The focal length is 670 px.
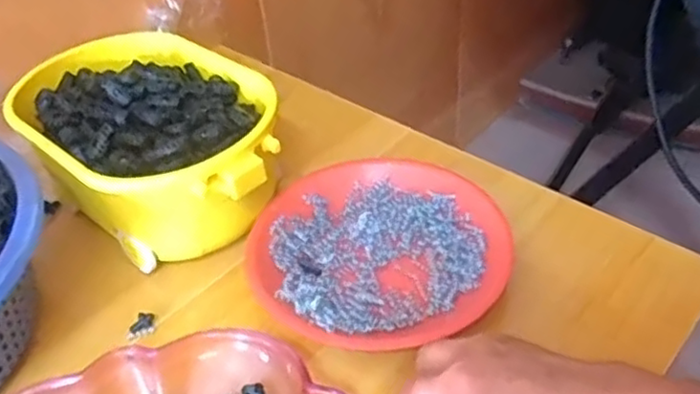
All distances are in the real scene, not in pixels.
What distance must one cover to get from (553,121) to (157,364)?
1.228 meters

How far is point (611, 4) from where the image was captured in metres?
1.432

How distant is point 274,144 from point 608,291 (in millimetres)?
269

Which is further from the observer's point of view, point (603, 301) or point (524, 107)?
point (524, 107)

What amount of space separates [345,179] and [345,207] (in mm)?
29

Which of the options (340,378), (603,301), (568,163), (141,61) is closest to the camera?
(340,378)

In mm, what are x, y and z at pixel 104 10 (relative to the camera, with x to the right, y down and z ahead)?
(-262, -199, 710)

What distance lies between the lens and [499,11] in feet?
4.990

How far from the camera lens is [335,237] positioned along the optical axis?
53.2 centimetres

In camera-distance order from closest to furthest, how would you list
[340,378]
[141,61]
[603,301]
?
[340,378]
[603,301]
[141,61]

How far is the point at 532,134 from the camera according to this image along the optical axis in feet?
4.879

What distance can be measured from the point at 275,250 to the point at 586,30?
121.3 cm

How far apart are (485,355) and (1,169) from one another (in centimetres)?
34.9

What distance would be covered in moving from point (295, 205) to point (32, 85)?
0.821ft

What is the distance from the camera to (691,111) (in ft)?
2.641

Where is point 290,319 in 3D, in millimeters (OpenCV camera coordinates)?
(-41, 84, 453)

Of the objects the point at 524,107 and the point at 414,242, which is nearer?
the point at 414,242

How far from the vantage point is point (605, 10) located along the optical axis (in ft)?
4.742

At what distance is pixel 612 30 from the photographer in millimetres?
1472

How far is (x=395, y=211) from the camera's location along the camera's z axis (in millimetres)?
543

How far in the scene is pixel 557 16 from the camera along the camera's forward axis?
58.92 inches

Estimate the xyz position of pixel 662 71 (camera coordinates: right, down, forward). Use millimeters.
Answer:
(637, -257, 1359)

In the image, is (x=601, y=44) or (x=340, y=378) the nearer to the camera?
(x=340, y=378)
